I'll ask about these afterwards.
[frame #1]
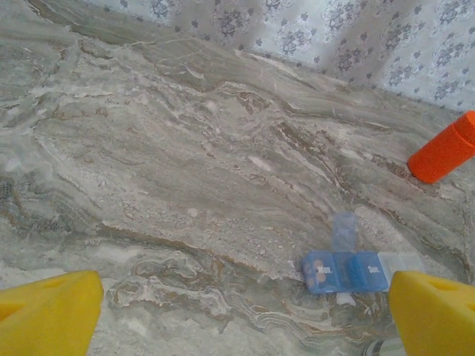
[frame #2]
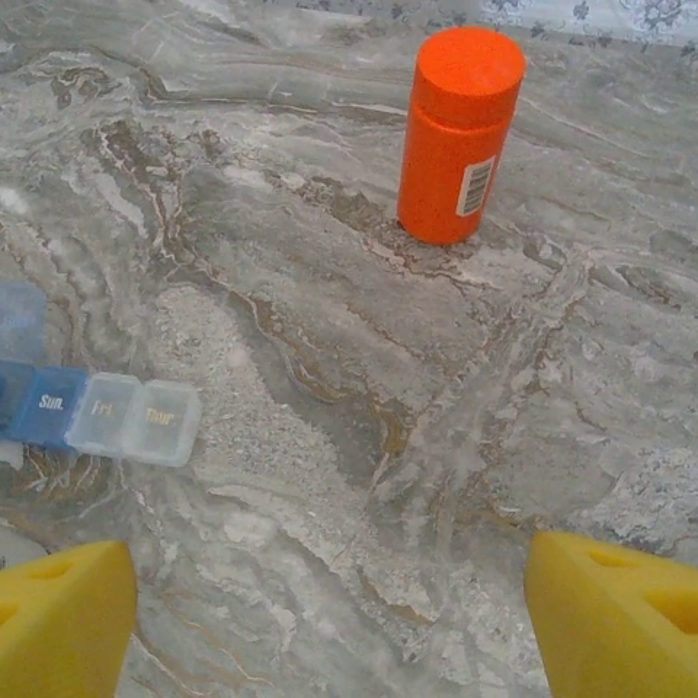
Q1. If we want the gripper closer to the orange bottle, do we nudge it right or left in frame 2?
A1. Right.

